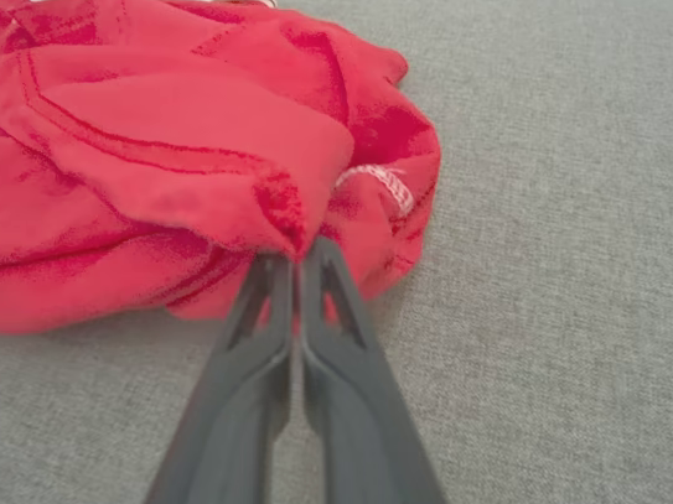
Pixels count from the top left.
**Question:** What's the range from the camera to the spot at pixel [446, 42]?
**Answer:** About 29.2 cm from the camera.

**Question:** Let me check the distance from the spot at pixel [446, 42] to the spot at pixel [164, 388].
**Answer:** The distance is about 21.2 cm.

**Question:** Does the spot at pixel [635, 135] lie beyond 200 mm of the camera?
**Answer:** yes

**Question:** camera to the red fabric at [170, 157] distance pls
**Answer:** Maybe 14.9 cm.

